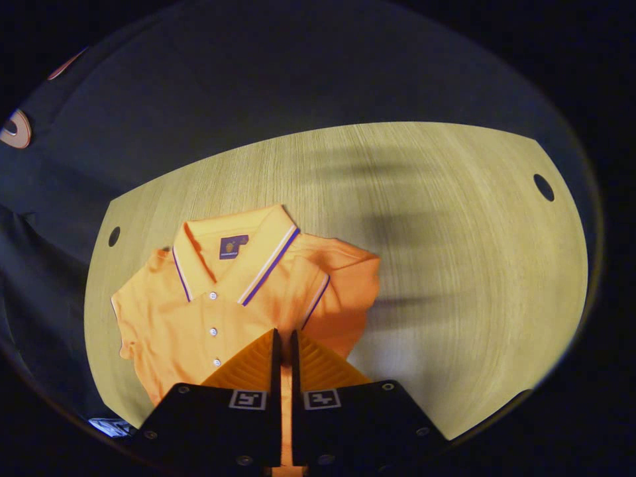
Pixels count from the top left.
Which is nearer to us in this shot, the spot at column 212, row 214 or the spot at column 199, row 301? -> the spot at column 199, row 301
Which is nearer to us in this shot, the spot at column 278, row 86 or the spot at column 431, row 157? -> the spot at column 278, row 86
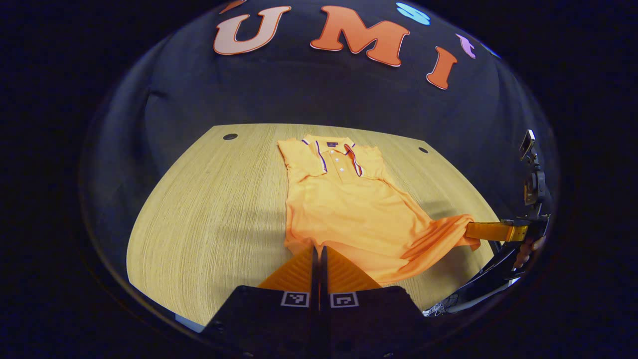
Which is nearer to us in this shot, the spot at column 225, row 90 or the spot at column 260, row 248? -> the spot at column 260, row 248
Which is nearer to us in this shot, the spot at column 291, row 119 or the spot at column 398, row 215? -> the spot at column 398, row 215
